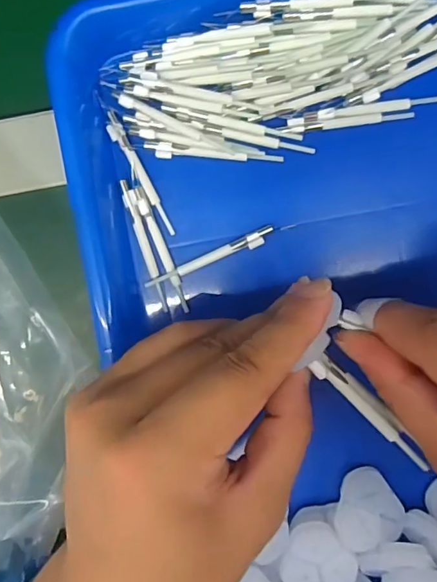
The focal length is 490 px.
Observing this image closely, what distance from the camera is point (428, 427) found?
0.186m

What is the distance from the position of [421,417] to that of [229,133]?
0.154 m

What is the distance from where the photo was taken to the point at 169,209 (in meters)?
0.253

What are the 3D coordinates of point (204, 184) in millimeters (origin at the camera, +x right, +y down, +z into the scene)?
(-7, -56, 254)

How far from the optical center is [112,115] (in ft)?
0.804

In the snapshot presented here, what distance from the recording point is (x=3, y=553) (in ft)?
0.885

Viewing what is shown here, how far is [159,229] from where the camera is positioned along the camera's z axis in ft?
0.829

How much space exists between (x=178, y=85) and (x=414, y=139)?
0.125m

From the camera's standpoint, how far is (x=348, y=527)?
24.7 centimetres

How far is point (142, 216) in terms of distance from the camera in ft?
0.816

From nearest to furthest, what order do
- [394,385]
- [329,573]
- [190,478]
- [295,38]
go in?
[190,478] < [394,385] < [295,38] < [329,573]

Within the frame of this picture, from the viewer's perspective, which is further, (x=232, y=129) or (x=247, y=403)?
(x=232, y=129)

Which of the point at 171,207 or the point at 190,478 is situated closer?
the point at 190,478

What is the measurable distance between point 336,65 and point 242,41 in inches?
1.81

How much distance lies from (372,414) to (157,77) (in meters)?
0.182

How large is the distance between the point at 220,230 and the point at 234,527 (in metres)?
0.142

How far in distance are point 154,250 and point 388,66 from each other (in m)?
0.146

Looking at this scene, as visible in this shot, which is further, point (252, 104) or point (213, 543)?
point (252, 104)

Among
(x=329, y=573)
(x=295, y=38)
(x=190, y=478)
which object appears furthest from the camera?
(x=329, y=573)

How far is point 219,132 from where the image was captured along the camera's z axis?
0.242 meters

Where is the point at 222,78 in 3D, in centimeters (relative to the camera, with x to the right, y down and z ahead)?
(0.2, -10.3, 22.9)

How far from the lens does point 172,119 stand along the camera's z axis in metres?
0.240

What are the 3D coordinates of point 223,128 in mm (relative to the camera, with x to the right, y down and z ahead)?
(2, -82, 241)
